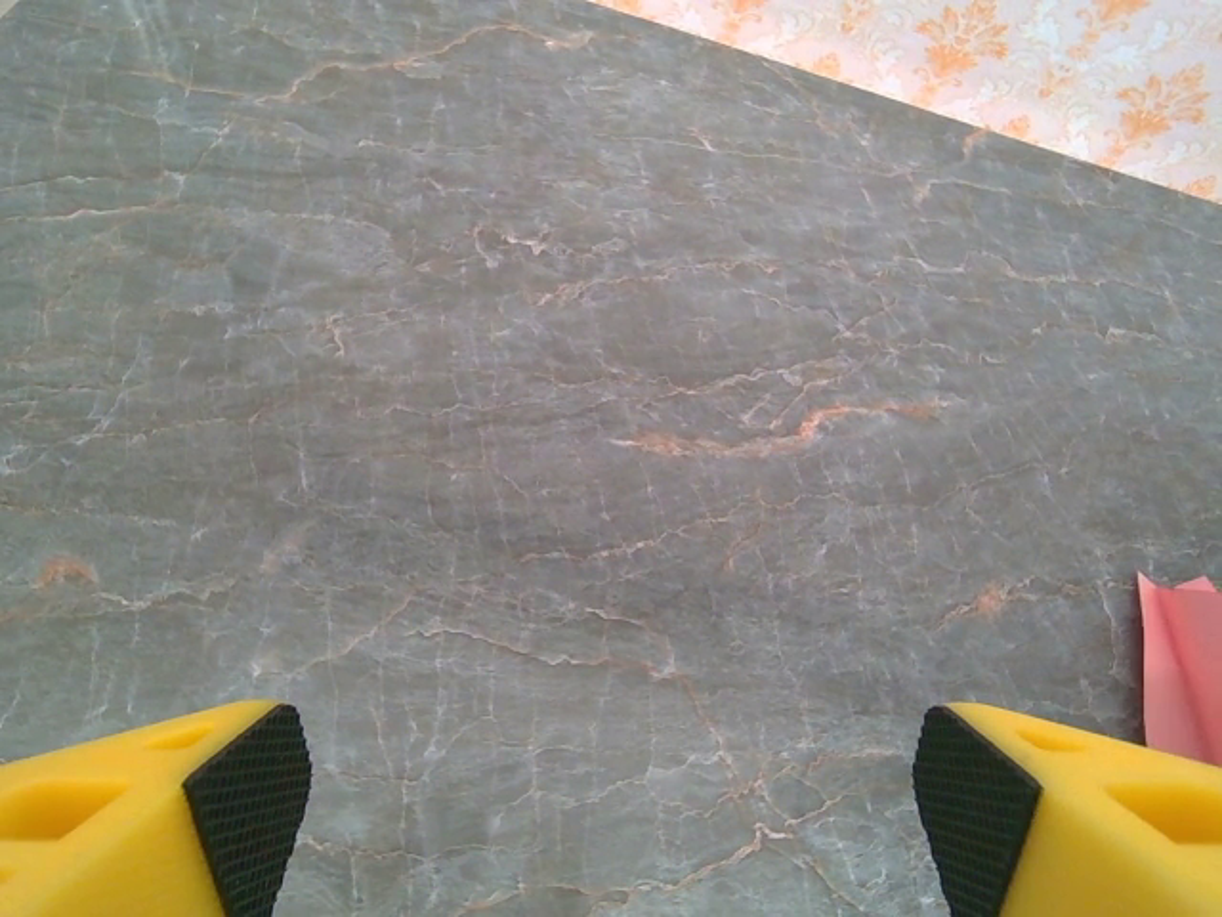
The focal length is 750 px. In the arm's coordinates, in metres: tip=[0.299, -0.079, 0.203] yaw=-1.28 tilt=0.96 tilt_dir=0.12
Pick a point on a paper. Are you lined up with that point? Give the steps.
Paper: at (1180, 619)
Going straight down, the gripper lands at: (488, 816)
Gap right in the image ≈ 0.319 m
Gap up in the image ≈ 0.084 m
Image right, in the arm's axes = (cos(yaw), sin(yaw)) = (cos(-1.28), sin(-1.28)) = (0.287, -0.958)
Image up, in the arm's axes = (-sin(yaw), cos(yaw)) = (0.958, 0.287)
Move = gap right · image right + gap up · image up = 0.319 · (0.287, -0.958) + 0.084 · (0.958, 0.287) = (0.172, -0.281) m
Target = tip + move = (0.299, -0.079) + (0.172, -0.281) = (0.471, -0.360) m
Distance to move = √(0.172² + (-0.281)²) = 0.329 m
Lined up (within 0.02 m)? 0.329 ≥ 0.02, so no
